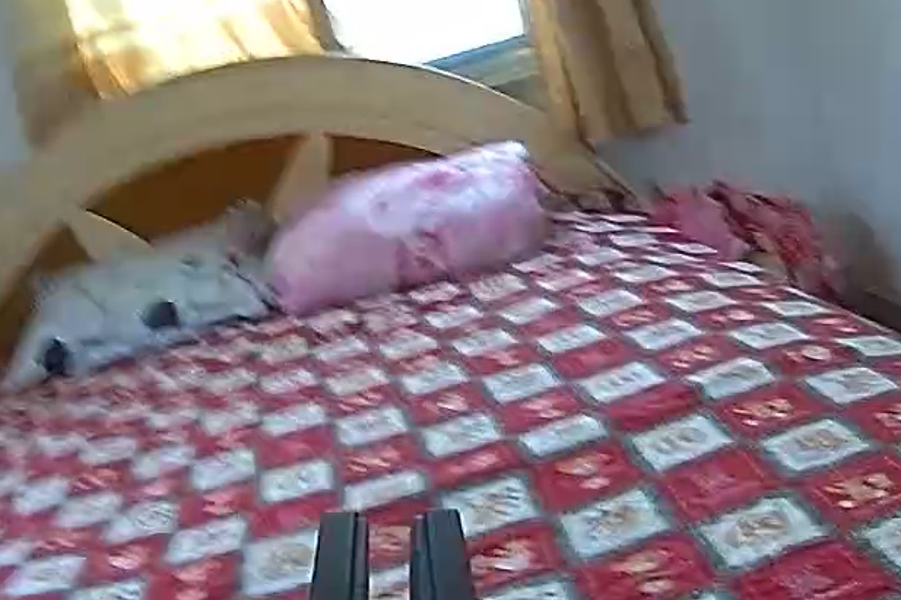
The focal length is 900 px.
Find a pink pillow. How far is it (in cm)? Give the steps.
Pixel: (411, 224)
Edge pixels: (269, 257), (540, 194)
Size in the image = √((540 - 269)² + (257 - 194)²) = 278 px
Real size ≈ 55.8 cm
Depth = focal length × real size / size in the image = 900 × 55.8 / 278 = 180.6 cm
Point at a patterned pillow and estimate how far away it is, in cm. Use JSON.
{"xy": [102, 316], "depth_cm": 184.5}
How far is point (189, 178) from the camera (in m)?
2.059
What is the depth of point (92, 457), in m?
1.237
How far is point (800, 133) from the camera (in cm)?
211.1
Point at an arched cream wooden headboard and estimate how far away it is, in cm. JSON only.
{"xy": [151, 164], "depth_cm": 205.0}
